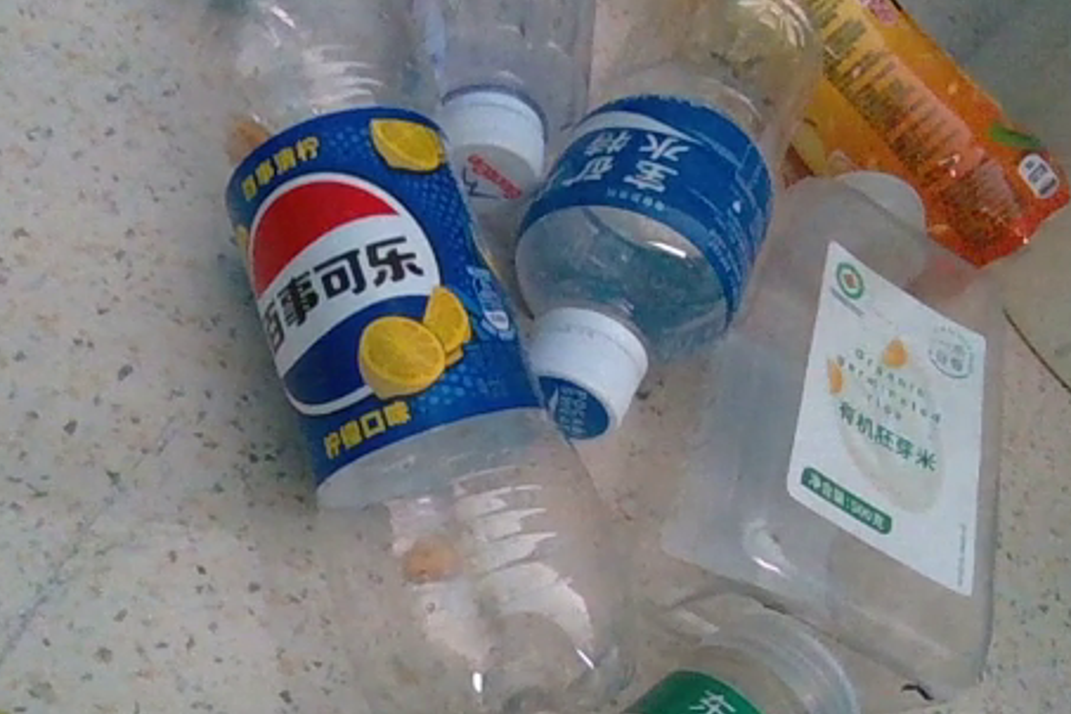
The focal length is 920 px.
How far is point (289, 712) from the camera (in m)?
0.211
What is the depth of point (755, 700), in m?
0.205
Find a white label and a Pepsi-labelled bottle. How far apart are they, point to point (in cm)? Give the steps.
White label: pixel (892, 407), depth: about 25.0 cm
Pepsi-labelled bottle: pixel (459, 530), depth: about 18.9 cm
Offset in the image plane: about 12.1 cm
Depth offset = 25.0 - 18.9 = 6.1 cm
Total distance = sqrt(offset in the image plane^2 + depth offset^2) = sqrt(12.1^2 + 6.1^2) = 13.6 cm
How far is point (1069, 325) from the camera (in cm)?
34.6
